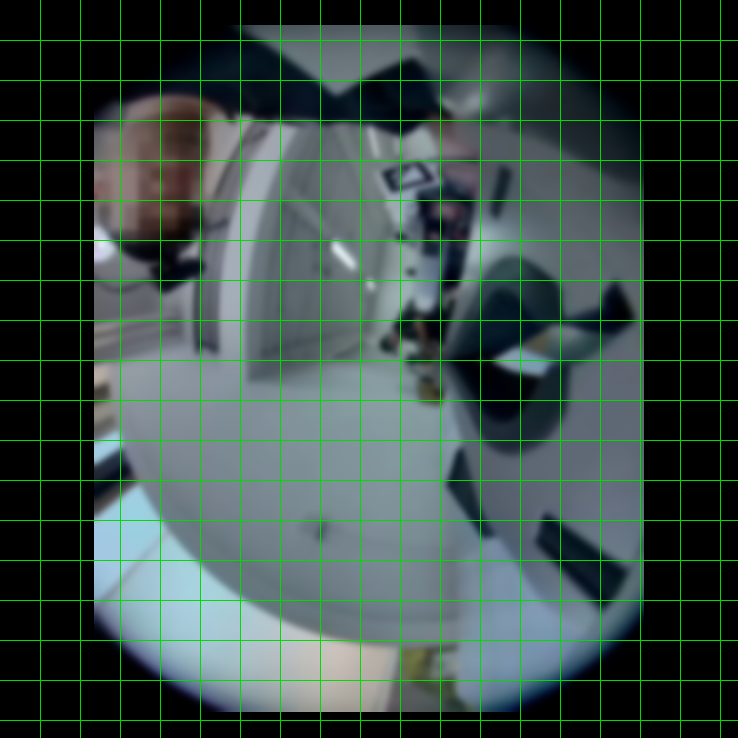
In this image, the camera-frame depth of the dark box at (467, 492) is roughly 33.1cm.
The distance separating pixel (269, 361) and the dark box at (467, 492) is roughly 205.6cm.
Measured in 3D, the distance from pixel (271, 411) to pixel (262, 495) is 65.8cm.
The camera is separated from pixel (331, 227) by 225.7cm.
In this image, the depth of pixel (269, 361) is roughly 175.5cm.
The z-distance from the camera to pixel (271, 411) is 108.1cm.
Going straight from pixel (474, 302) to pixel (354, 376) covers 203.8cm.
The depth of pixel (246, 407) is 103.9cm.
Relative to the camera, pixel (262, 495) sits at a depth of 51.5cm.
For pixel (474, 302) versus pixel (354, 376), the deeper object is pixel (354, 376).
